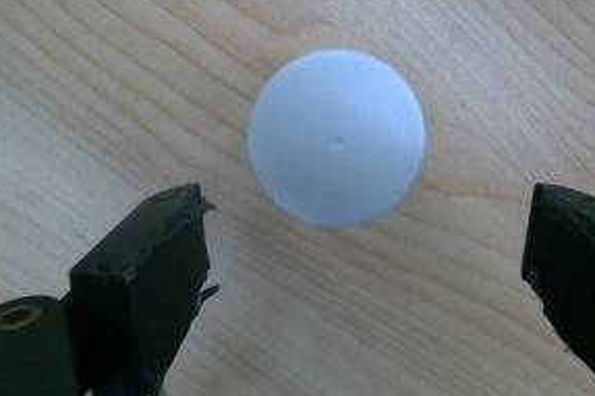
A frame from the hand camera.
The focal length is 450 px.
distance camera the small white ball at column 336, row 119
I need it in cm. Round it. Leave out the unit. 10
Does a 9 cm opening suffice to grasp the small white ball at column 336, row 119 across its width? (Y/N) Y
